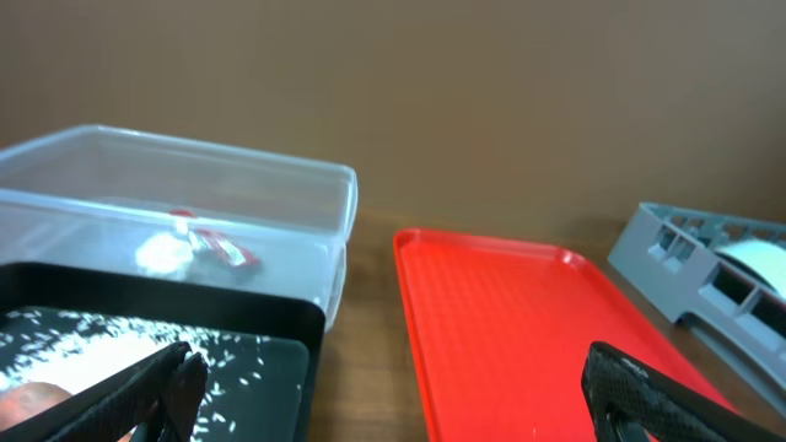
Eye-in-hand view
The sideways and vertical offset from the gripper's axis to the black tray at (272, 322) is 10.5 cm to the left and 15.7 cm down.
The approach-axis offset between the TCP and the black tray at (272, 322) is 20.1 cm.
